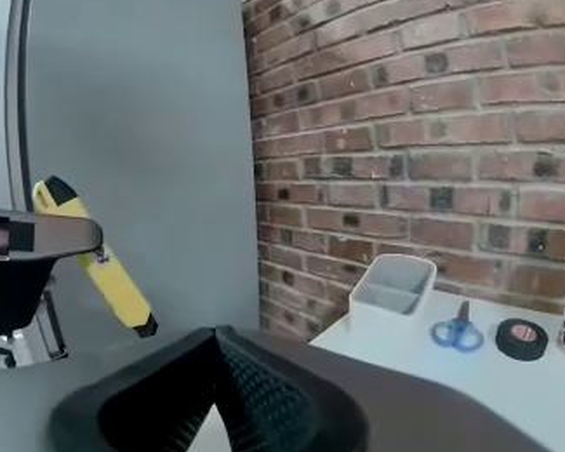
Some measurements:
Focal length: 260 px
Question: Could you check if point <277, 73> is closer to the camera than 1000 mm? Write 1 for yes and 0 for no.
Answer: 1

Question: How far is it from point <115, 358> over to point <294, 155>?
Answer: 600 mm

Question: Say whether point <449, 319> sits closer to the lens than point <308, 145> does. Write 1 for yes and 0 for no.
Answer: 1

Question: What's the depth of point <353, 148> in this frame?
Answer: 530 mm

Question: Distance between point <353, 148> and point <449, 319> please
Answer: 349 mm

Question: How far is point <225, 103> to point <308, 145>?
Answer: 212 mm

